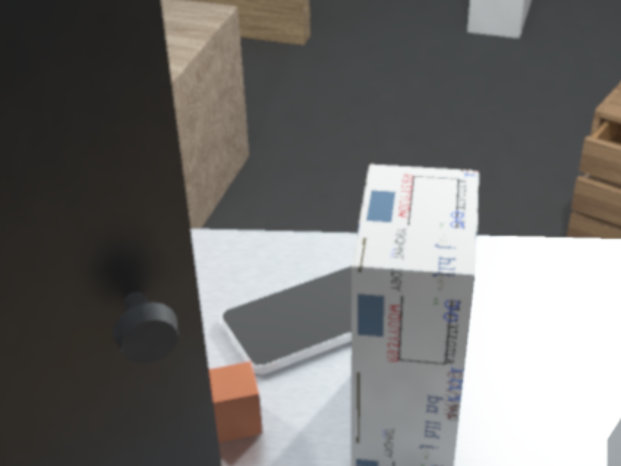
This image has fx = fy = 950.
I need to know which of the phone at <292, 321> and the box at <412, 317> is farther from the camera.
Between the phone at <292, 321> and the box at <412, 317>, the object deeper in the scene is the phone.
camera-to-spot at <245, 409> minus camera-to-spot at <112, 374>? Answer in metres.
Compared with the spot at <112, 374>, the spot at <245, 409> is farther from the lens by 0.164 m.
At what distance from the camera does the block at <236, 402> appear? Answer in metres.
Along the camera's viewing axis, the block at <236, 402> is 0.595 m out.
